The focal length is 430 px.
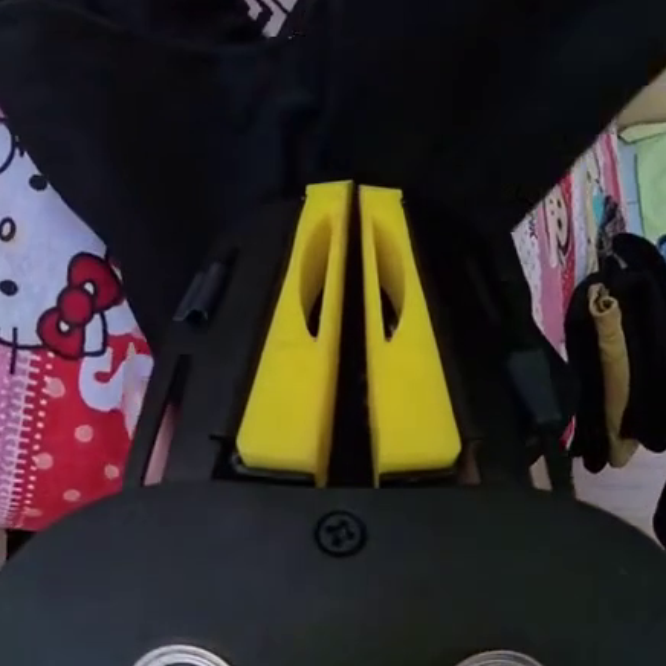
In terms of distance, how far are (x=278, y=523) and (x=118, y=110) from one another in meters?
0.16

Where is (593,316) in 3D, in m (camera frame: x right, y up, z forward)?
(0.404, 0.004, 0.605)

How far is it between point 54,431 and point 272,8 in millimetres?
233

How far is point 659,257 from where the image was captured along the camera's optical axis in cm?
58.2

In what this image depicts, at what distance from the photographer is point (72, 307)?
5.78 inches

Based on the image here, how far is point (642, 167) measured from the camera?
6.074 feet

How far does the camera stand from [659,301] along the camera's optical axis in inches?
22.52

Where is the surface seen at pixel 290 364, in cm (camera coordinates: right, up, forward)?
(-0.8, -0.6, 8.0)

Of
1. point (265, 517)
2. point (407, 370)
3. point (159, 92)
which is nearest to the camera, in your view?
point (265, 517)

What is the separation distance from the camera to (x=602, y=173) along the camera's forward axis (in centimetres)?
96.8

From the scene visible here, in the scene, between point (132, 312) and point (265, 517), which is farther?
point (132, 312)

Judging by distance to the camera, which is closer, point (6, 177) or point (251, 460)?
point (251, 460)

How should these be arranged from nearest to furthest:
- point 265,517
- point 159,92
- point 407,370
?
point 265,517
point 407,370
point 159,92

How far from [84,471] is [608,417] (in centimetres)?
75.3

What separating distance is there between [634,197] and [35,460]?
2.55 m

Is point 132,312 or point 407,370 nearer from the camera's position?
point 407,370

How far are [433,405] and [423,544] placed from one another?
1.02 inches

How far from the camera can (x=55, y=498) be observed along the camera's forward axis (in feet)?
0.52

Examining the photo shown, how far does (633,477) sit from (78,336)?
112.18 inches

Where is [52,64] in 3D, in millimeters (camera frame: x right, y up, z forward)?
(-107, 89, 117)

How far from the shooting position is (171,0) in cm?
14.7

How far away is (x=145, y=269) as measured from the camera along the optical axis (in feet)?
0.52

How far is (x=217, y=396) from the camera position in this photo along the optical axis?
0.250 feet
